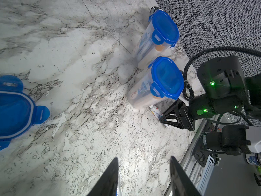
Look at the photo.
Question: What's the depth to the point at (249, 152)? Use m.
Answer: 0.288

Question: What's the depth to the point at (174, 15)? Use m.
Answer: 0.574

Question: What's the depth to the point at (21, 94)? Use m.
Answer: 0.222

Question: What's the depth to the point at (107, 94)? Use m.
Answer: 0.301

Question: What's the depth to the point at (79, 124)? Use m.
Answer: 0.254

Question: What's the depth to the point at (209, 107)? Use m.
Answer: 0.226

